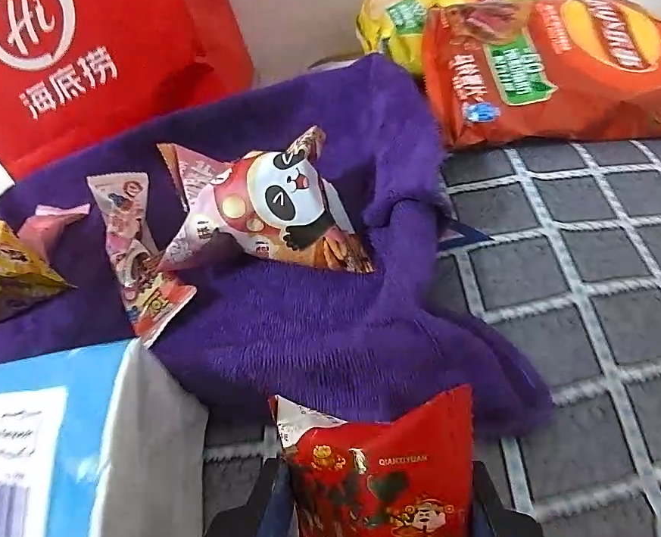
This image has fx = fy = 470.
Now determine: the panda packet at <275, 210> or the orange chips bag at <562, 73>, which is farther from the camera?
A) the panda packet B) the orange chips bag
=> B
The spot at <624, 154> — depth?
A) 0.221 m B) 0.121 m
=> A
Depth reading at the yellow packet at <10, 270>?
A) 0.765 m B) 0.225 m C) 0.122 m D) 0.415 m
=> B
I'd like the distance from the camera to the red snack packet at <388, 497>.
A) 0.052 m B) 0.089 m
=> B
